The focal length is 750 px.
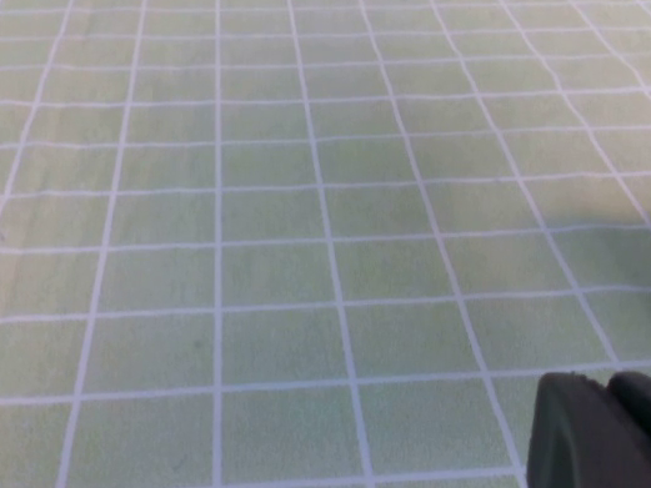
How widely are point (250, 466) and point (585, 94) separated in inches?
12.20

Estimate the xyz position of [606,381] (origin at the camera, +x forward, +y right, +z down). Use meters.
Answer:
(0.286, 0.105, 0.052)

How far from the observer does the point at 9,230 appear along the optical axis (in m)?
0.340

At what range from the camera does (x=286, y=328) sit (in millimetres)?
301

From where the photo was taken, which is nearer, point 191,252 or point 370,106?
point 191,252

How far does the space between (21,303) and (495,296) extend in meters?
0.196

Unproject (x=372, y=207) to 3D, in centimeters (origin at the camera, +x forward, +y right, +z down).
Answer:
(36.2, 2.3, -1.7)

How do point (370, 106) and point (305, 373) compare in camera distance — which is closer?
point (305, 373)

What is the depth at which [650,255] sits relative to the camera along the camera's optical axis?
0.342m

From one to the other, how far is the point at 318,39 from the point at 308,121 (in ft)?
0.323

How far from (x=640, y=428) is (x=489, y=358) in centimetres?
20.5

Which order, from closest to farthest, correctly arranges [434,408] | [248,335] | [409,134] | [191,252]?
[434,408] → [248,335] → [191,252] → [409,134]

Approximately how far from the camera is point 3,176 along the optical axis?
37.1 cm

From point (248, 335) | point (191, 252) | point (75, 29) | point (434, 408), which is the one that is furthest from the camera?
point (75, 29)

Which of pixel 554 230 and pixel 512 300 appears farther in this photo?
pixel 554 230

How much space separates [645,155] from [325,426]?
24.2 cm

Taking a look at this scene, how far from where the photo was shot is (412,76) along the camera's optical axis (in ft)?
1.505

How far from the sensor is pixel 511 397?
279mm

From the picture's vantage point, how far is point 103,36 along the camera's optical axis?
487 mm

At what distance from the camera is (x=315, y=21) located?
0.513m

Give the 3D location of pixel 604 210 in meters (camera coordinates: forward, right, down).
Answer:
(0.366, 0.133, -0.016)

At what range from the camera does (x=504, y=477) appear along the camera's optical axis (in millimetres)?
253

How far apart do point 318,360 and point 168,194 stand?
12.6 cm
